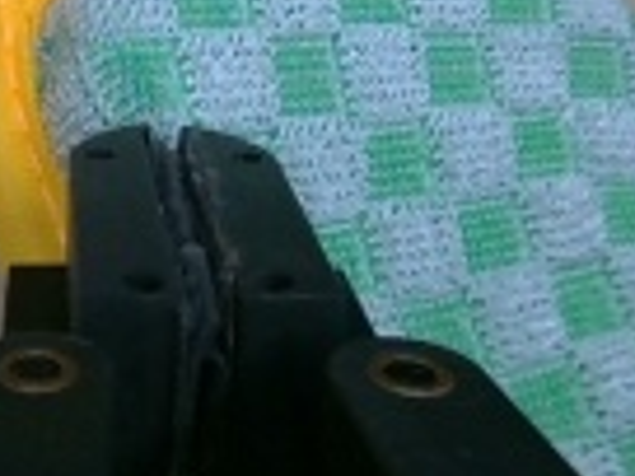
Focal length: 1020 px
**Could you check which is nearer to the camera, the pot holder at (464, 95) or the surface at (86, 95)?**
the surface at (86, 95)

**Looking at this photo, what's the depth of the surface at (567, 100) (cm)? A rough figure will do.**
approximately 14 centimeters

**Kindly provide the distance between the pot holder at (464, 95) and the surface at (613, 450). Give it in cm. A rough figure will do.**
approximately 5 centimeters

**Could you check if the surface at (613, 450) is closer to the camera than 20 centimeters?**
yes

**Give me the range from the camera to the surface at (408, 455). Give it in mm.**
approximately 68 millimeters

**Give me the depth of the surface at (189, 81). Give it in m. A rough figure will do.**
approximately 0.12 meters

